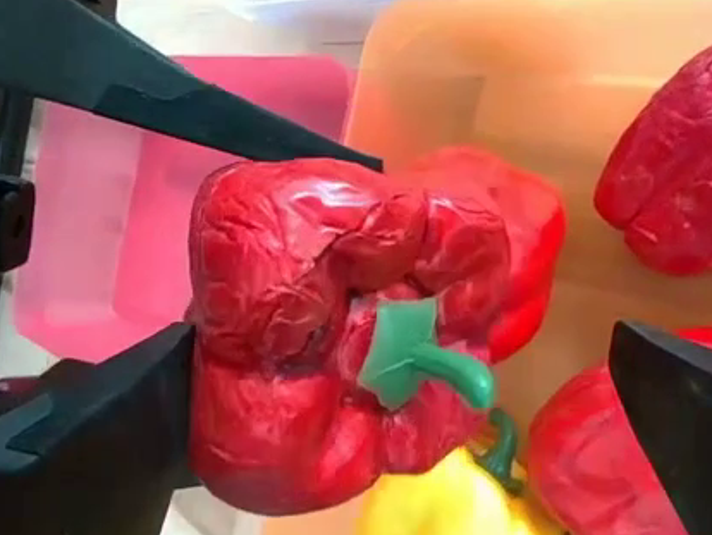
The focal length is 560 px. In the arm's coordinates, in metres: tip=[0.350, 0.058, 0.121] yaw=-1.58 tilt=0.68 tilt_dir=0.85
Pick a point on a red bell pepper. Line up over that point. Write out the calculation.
Red bell pepper: pixel (590, 470)
Spot straight below the gripper: (426, 347)
Gap right in the image ≈ 0.019 m
Gap up in the image ≈ -0.037 m
Image right, in the arm's axes = (cos(yaw), sin(yaw)) = (cos(-1.58), sin(-1.58)) = (-0.009, -1.000)
Image up, in the arm's axes = (-sin(yaw), cos(yaw)) = (1.000, -0.009)
Move = gap right × image right + gap up × image up = 0.019 × (-0.009, -1.000) + (-0.037) × (1.000, -0.009) = (-0.037, -0.019) m
New position = tip + move = (0.350, 0.058) + (-0.037, -0.019) = (0.313, 0.039) m
Length of the move = √((-0.037)² + (-0.019)²) = 0.042 m
Lined up already (within 0.02 m)? 0.042 ≥ 0.02, so no
